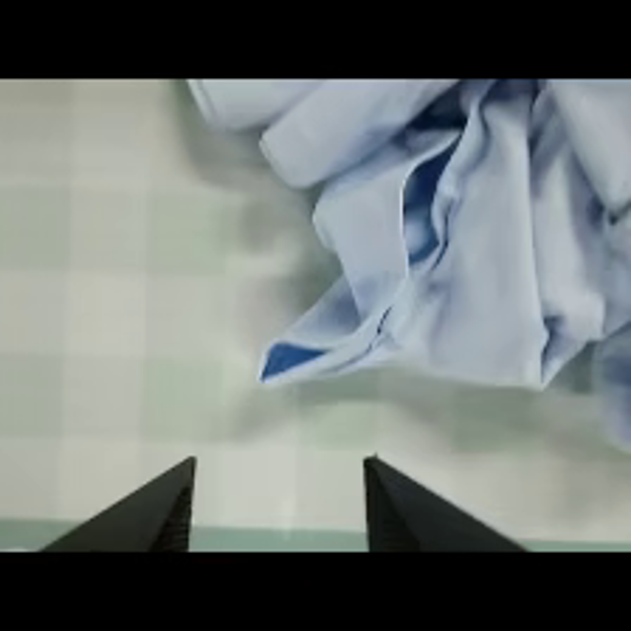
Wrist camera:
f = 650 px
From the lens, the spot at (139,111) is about 32.8 centimeters away.
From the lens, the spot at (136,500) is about 15.7 centimeters away.
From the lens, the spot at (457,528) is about 14.2 centimeters away.
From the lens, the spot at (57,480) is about 32.8 centimeters away.
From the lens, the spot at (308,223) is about 33.1 centimeters away.
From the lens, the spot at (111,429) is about 32.9 centimeters away.
